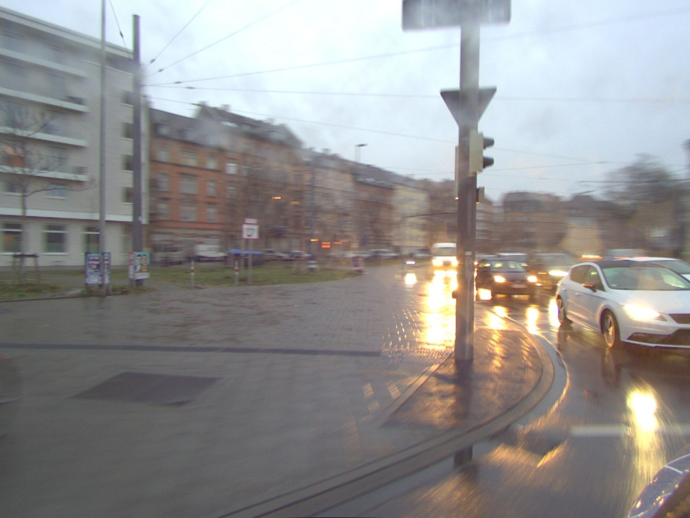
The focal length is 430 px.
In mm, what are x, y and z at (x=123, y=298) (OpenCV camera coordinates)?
(-6120, 1046, 11699)

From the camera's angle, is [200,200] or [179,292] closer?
[179,292]

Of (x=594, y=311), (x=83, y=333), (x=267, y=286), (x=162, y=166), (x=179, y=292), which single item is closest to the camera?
(x=83, y=333)

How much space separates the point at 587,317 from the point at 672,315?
2008 millimetres

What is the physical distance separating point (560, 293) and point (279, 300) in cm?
717

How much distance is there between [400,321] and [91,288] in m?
11.3

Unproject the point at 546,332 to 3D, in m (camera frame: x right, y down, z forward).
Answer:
(4.05, 1.42, 8.74)

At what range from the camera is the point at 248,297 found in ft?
41.4

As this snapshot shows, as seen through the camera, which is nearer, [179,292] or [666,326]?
[666,326]

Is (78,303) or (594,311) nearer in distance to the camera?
(594,311)

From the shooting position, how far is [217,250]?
56.7 meters

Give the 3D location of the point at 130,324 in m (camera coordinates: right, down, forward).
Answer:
(-4.04, 1.19, 7.94)

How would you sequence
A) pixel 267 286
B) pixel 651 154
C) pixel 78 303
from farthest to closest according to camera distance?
pixel 651 154 > pixel 267 286 > pixel 78 303

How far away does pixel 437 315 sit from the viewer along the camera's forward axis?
10134 mm

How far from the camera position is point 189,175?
2276 inches

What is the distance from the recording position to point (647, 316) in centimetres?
679

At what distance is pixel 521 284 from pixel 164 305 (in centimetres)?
1214

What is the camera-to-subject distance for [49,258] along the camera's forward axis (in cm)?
3381

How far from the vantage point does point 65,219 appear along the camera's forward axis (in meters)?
34.5

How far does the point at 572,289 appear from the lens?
9.51 meters

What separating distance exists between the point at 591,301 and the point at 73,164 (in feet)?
126

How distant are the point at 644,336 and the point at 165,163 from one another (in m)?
57.6

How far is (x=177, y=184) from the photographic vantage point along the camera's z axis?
56572 mm
